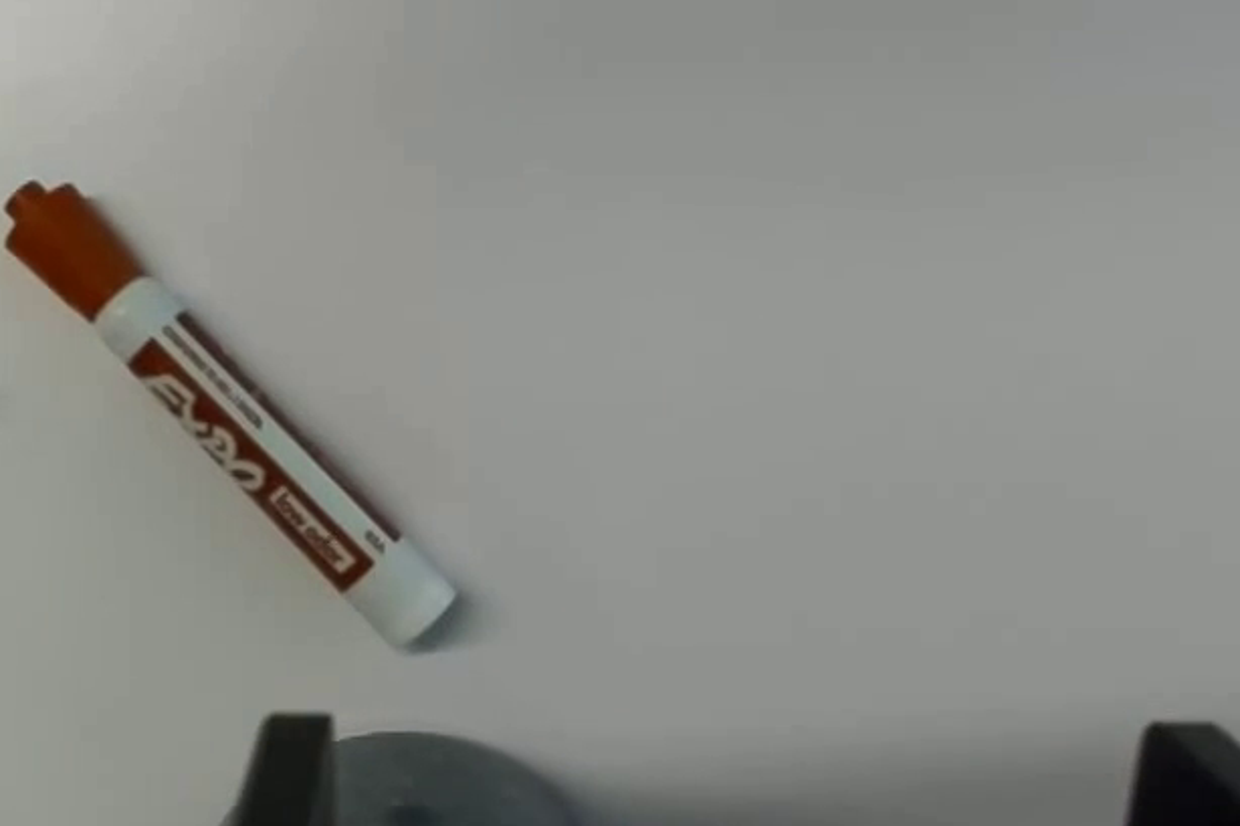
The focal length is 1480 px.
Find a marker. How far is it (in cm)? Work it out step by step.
Location: (63, 239)
Edges: (16, 193), (432, 622)
Size in the image = √((432 − 16)² + (622 − 193)²) = 598 px
Physical size ≈ 12.2 cm
Distance from the camera = focal length × physical size ÷ size in the image = 1480 × 12.2 ÷ 598 = 30.2 cm
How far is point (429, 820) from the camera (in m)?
0.245
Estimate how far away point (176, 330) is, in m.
0.304
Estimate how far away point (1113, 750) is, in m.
0.336
